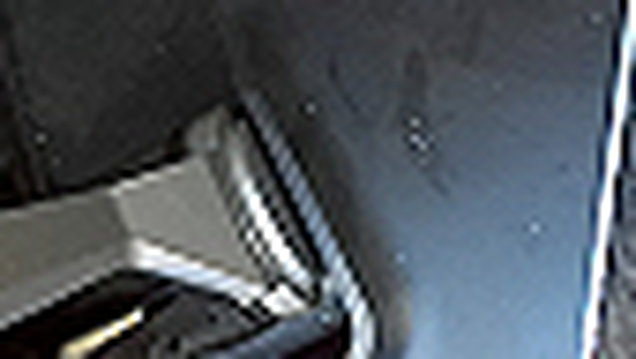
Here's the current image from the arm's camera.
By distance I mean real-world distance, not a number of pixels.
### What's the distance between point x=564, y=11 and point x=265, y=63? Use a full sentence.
The segment joining point x=564, y=11 and point x=265, y=63 has a length of 6.8 in.

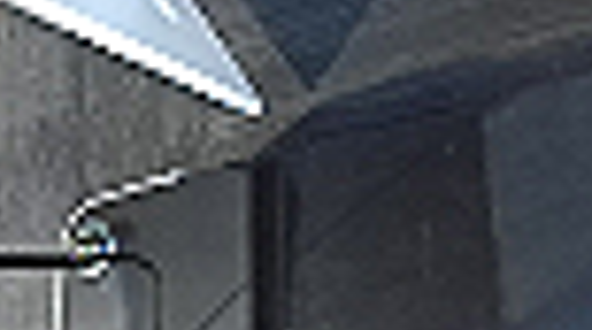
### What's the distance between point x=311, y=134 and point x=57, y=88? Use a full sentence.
The segment joining point x=311, y=134 and point x=57, y=88 has a length of 18.9 in.

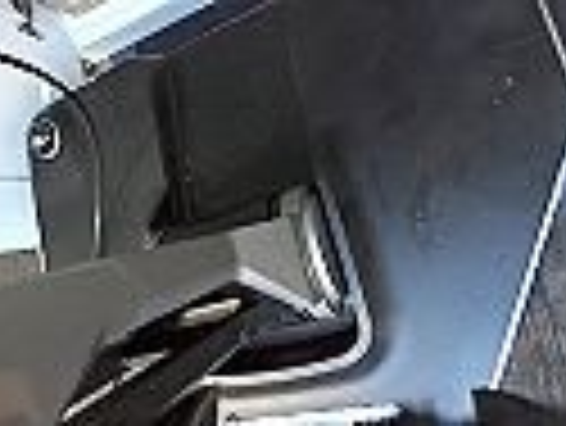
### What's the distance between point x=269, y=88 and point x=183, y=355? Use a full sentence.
The segment joining point x=269, y=88 and point x=183, y=355 has a length of 14.6 in.

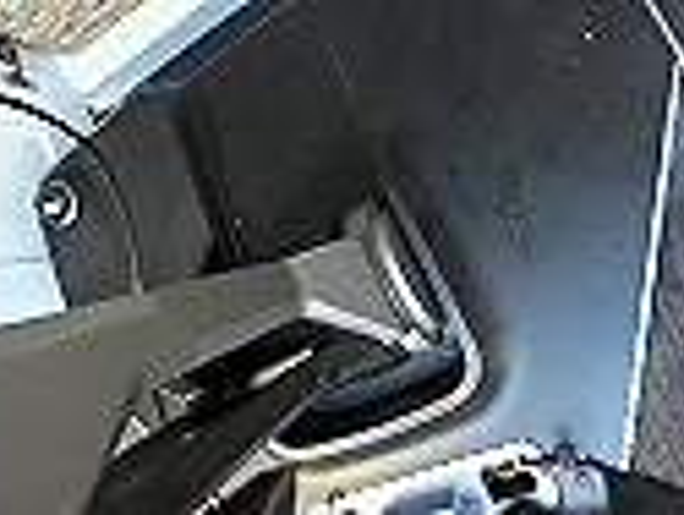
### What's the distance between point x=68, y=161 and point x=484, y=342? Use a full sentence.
The segment joining point x=68, y=161 and point x=484, y=342 has a length of 20.4 in.

